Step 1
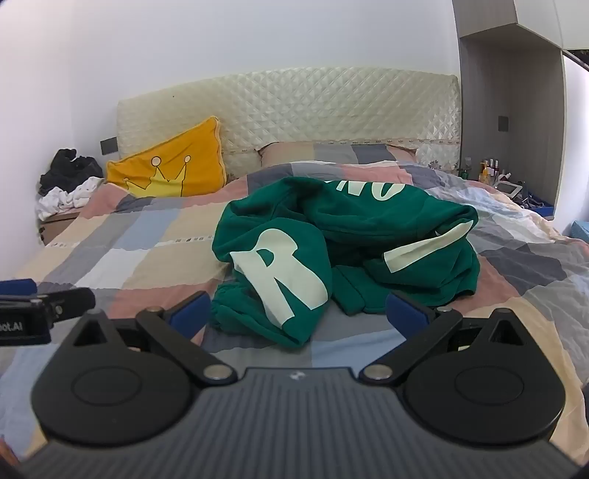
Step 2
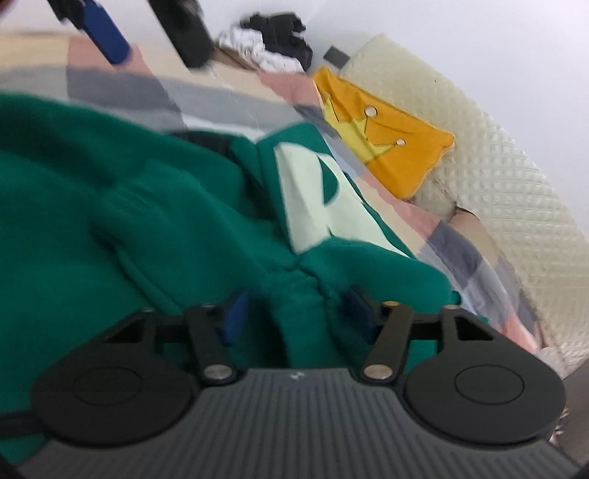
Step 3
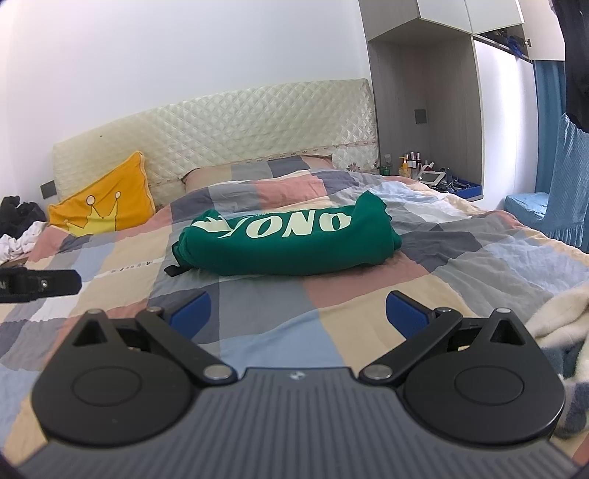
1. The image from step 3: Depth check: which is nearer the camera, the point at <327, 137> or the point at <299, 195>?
the point at <299, 195>
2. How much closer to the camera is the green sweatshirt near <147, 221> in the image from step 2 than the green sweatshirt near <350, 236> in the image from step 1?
28.2 centimetres
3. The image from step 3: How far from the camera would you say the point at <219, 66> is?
115.3 centimetres
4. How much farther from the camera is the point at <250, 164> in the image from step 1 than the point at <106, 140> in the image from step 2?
102.4 centimetres
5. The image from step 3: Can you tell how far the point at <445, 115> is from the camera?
129.8 centimetres
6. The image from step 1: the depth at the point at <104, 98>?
114.1 centimetres
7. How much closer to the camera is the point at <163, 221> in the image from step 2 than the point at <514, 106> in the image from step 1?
90.6 centimetres
